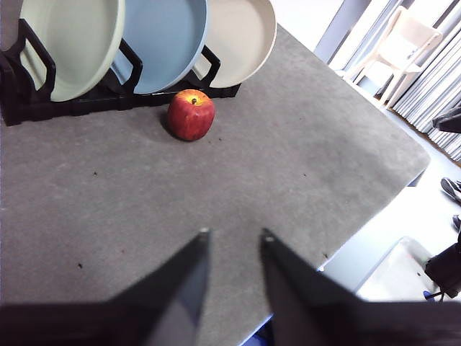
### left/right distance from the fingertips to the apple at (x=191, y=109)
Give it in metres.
Left: 0.064 m.

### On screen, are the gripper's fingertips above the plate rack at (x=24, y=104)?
No.

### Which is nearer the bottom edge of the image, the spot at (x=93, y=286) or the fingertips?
The spot at (x=93, y=286).

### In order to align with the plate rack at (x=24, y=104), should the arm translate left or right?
Left.

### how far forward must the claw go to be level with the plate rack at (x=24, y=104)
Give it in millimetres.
~295 mm.

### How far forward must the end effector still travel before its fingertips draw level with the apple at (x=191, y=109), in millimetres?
~355 mm.

